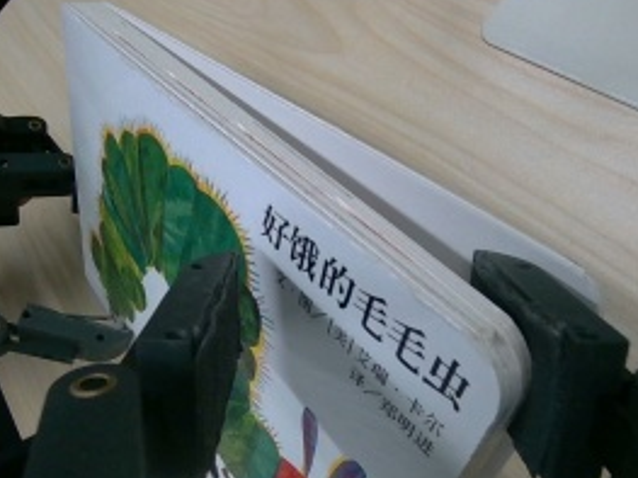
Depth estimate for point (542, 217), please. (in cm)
~18.1 cm
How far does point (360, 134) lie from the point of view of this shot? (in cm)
~22.4 cm
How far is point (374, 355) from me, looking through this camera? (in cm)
~8.7 cm
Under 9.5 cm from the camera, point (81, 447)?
yes
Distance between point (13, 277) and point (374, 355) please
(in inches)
~10.6 in
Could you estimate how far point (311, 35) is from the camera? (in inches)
~10.1 in
